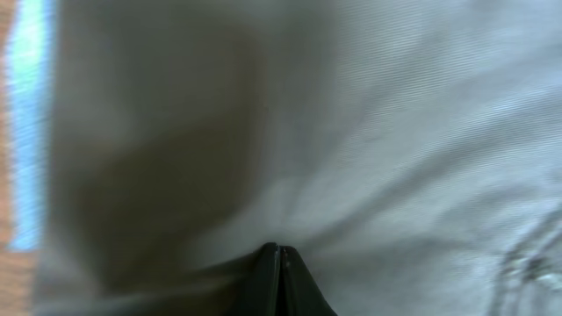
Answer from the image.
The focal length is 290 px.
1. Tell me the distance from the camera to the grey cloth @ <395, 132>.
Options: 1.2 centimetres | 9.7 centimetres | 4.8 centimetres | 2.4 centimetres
9.7 centimetres
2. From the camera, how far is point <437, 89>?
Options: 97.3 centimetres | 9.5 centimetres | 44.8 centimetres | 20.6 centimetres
9.5 centimetres
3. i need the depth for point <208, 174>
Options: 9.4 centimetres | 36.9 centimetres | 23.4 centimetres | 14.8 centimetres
9.4 centimetres
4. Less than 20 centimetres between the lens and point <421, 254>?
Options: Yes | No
Yes
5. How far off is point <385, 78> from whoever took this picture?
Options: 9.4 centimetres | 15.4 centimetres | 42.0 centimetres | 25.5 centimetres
9.4 centimetres
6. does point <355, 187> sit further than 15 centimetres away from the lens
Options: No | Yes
No
